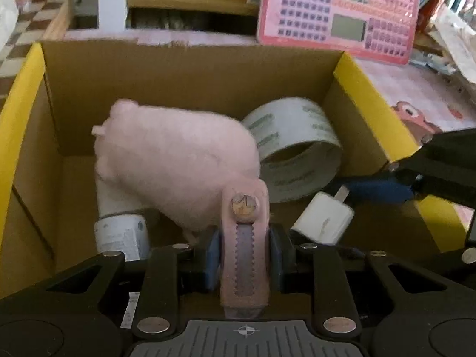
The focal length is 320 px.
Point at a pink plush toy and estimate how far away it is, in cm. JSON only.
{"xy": [179, 155], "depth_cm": 17.7}
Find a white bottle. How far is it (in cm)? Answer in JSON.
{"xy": [121, 232], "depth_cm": 16.8}
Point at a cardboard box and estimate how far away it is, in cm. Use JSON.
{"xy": [179, 75], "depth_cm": 21.6}
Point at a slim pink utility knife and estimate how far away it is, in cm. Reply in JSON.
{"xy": [246, 236], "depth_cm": 13.3}
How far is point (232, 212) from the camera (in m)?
0.14
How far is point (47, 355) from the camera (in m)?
0.04
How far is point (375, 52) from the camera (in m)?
0.52
